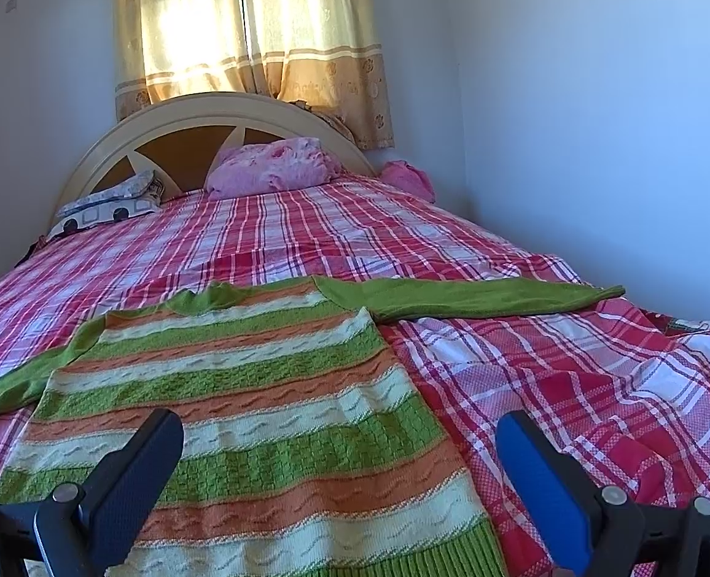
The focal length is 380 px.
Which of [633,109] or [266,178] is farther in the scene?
[266,178]

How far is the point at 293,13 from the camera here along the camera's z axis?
162.0 centimetres

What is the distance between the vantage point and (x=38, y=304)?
616mm

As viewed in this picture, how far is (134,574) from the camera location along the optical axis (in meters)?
0.164

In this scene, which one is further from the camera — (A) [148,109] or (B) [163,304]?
(A) [148,109]

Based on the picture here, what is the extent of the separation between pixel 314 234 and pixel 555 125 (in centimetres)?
123.8

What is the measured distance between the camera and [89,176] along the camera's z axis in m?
1.627

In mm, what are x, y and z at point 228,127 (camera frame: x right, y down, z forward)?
(-639, -831, 1740)

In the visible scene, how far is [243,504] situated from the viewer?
23.1 cm

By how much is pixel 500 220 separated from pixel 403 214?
1.243 meters

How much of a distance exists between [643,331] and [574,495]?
425mm

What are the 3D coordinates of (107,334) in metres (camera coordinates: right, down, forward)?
(-0.361, 0.065, 0.466)

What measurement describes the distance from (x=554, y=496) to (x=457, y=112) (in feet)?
7.665

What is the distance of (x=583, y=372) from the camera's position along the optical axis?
1.015ft

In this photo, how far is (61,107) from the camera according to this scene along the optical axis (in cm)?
145.9

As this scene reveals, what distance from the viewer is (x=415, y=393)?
0.310m

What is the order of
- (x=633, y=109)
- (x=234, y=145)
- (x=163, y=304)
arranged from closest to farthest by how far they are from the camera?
(x=163, y=304) → (x=633, y=109) → (x=234, y=145)

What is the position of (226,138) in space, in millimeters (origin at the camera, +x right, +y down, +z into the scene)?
(-652, -780, 1760)

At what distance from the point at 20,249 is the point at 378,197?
2.149 meters

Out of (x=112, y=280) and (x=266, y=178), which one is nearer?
(x=112, y=280)

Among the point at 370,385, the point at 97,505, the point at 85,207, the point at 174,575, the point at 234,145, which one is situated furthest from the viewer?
the point at 234,145

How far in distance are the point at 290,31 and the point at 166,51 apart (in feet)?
2.190

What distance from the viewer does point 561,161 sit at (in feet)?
4.599
